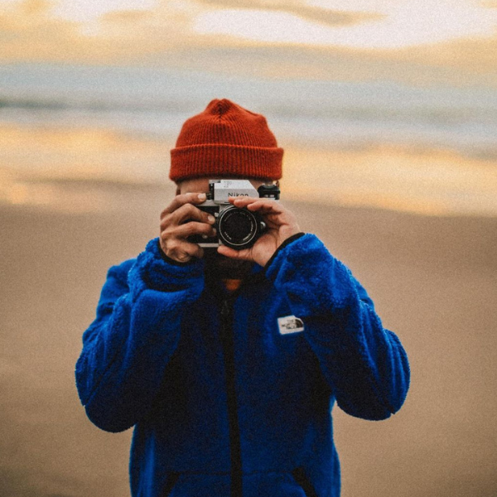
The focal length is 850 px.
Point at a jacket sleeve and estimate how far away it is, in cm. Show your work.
Location: (133, 336)
Edge pixels: (98, 426), (156, 238)
Span in pixels = sqrt((156 - 98)^2 + (426 - 238)^2) = 197 px
True span: about 30.9 cm
Distance = focal length * true span / span in pixels = 850 * 30.9 / 197 = 133.3 cm
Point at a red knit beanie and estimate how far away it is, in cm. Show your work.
Location: (226, 145)
Edge pixels: (171, 151), (282, 148)
Span in pixels = sqrt((282 - 171)^2 + (151 - 148)^2) = 111 px
True span: about 19.5 cm
Distance = focal length * true span / span in pixels = 850 * 19.5 / 111 = 149.3 cm
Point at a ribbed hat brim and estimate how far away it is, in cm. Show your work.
Location: (226, 161)
Edge pixels: (171, 161), (282, 161)
Span in pixels = 282 - 171 = 111 px
True span: about 19.2 cm
Distance = focal length * true span / span in pixels = 850 * 19.2 / 111 = 147.0 cm
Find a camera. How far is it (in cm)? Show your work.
Location: (233, 216)
Edge pixels: (210, 247), (261, 185)
Span in pixels = sqrt((261 - 210)^2 + (247 - 185)^2) = 80 px
True span: about 13.1 cm
Distance = focal length * true span / span in pixels = 850 * 13.1 / 80 = 139.2 cm
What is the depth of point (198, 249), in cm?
136.6
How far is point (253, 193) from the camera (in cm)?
140.7
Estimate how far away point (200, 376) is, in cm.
135.6
